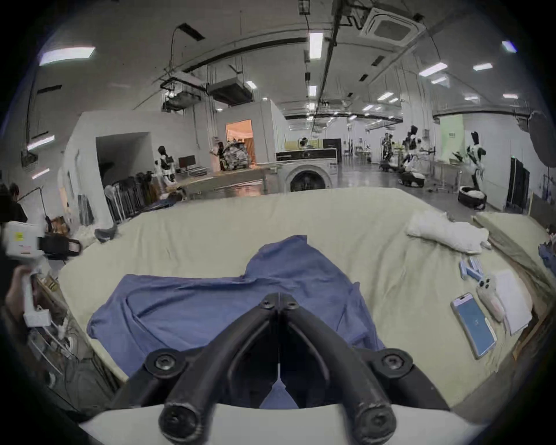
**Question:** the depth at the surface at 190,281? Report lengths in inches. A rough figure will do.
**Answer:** approximately 15 inches

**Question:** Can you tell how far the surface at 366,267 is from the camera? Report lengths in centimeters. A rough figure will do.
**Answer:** approximately 35 centimeters

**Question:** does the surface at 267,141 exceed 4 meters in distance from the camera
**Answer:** yes

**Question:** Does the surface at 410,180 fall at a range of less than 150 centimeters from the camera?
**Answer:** no

